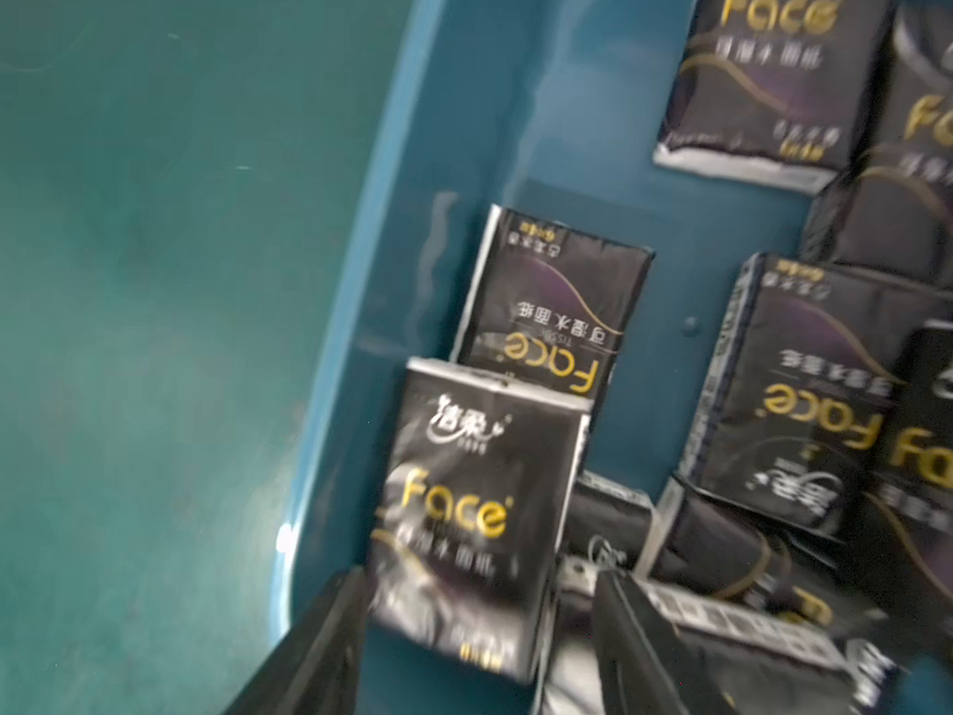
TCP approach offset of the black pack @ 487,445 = 1 inch.
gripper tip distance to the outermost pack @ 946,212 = 6 inches.
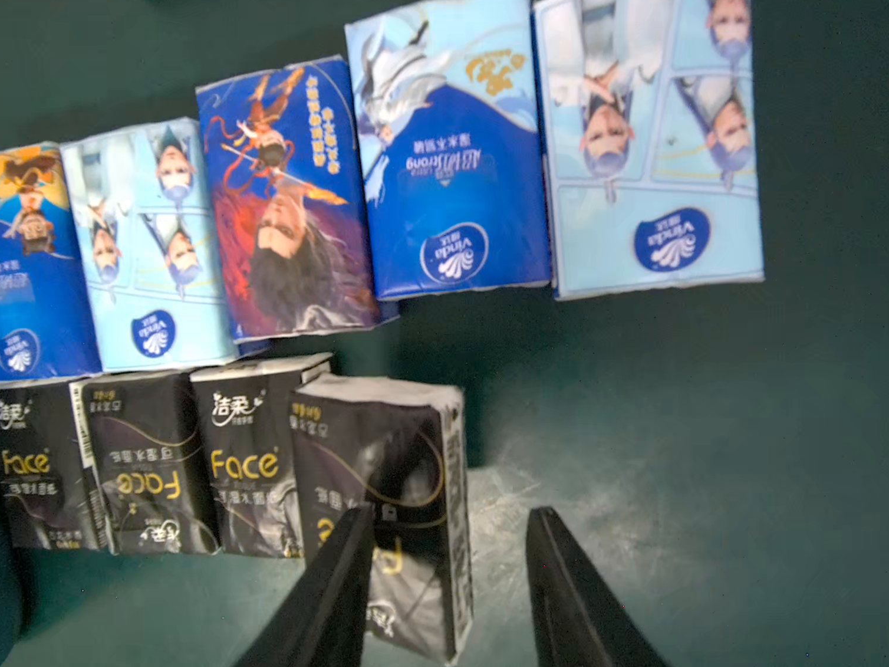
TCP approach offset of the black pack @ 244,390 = 2 inches.
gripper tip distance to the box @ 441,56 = 5 inches.
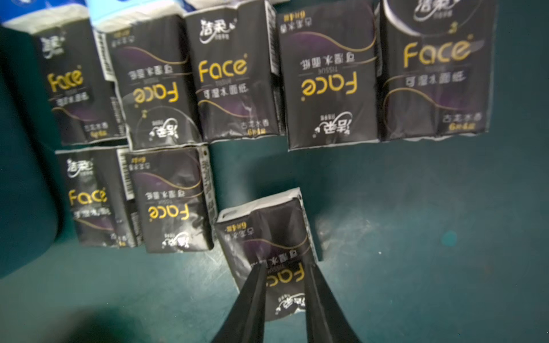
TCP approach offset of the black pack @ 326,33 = 2 inches.
